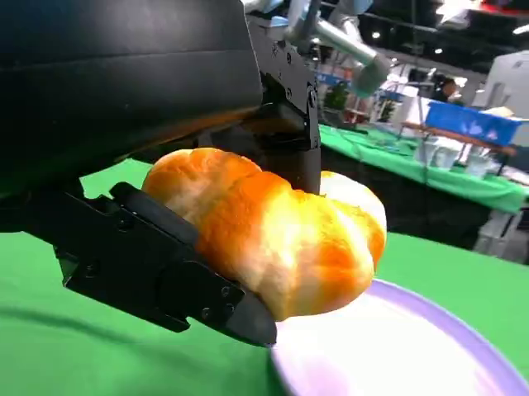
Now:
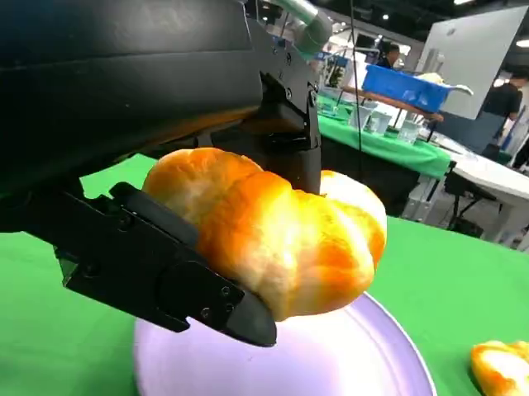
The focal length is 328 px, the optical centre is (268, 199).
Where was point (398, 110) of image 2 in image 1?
[463, 144]
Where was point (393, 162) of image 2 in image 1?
[461, 196]
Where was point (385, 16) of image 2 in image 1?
[438, 51]
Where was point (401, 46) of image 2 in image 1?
[456, 78]
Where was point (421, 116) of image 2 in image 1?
[487, 150]
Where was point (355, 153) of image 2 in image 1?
[418, 187]
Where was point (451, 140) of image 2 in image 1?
[524, 174]
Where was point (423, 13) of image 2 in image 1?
[481, 46]
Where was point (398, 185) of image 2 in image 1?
[468, 219]
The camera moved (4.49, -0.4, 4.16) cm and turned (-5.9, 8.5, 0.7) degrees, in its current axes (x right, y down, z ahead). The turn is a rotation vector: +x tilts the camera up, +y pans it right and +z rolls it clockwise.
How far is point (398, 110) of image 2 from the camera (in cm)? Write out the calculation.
Same point in image 1: (463, 144)
Lens distortion: small
With the camera's turn undone = (463, 144) rotated by (5.9, -8.5, -0.7) degrees = (405, 112)
Shift in x = 405 − 398 = 7 px, too small to triangulate
Depth by eye ≈ 97.9 cm
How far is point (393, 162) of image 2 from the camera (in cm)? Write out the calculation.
Same point in image 1: (461, 196)
Lens distortion: small
With the camera's turn undone = (461, 196) rotated by (5.9, -8.5, -0.7) degrees = (401, 162)
Shift in x = 401 − 393 = 8 px, too small to triangulate
Depth by eye ≈ 90.0 cm
